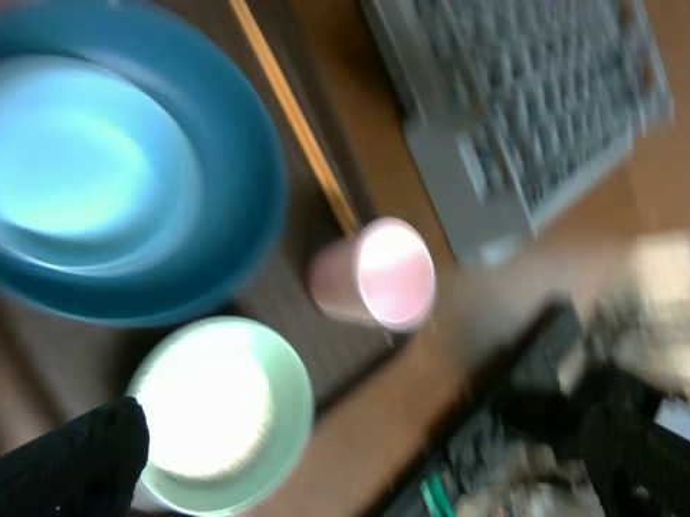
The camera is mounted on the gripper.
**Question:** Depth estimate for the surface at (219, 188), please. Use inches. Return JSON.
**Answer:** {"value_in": 13.9}

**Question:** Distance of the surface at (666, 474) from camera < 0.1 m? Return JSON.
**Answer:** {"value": true}

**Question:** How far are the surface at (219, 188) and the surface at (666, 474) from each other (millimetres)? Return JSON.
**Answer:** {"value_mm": 330}

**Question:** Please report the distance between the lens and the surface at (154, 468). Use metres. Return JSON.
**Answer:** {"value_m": 0.295}

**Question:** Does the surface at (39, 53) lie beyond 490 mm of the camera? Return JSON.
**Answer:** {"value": false}

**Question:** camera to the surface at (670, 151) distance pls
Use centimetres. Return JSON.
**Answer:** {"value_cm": 76.0}

